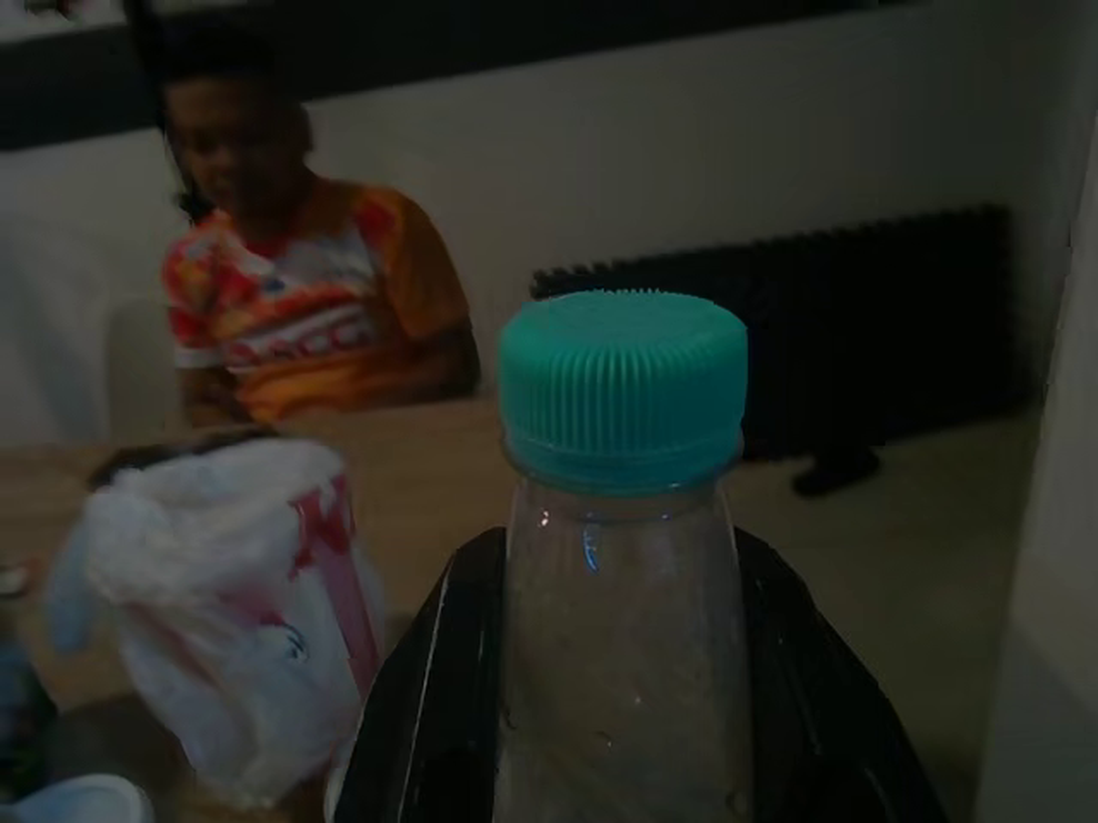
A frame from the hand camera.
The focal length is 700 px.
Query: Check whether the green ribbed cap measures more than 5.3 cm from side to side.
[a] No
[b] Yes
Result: [a]
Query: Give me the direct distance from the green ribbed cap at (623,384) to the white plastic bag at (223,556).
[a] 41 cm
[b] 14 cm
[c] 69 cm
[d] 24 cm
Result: [d]
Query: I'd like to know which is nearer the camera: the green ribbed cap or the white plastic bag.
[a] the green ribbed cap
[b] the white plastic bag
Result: [a]
